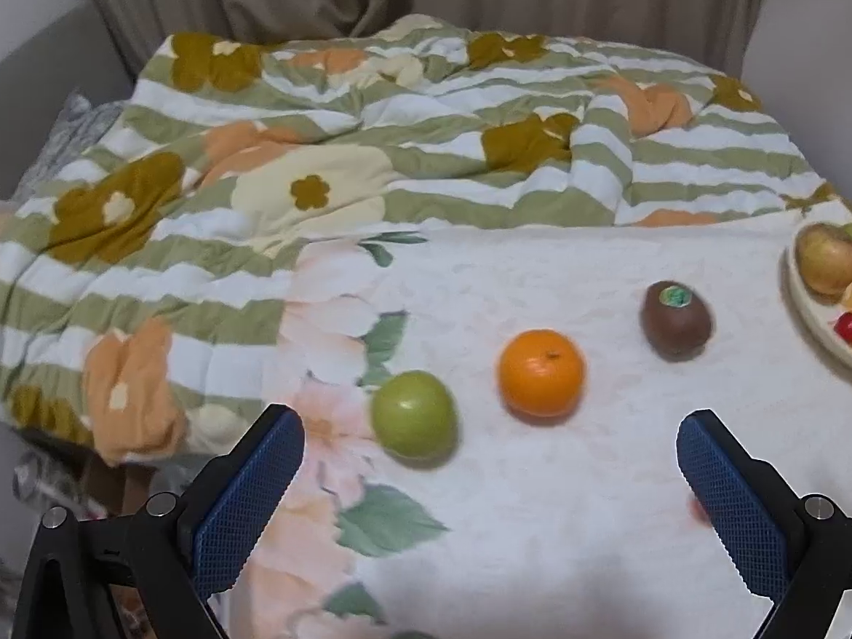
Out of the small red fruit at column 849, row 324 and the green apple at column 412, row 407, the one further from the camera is the small red fruit.
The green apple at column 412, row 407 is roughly 5.1 cm across.
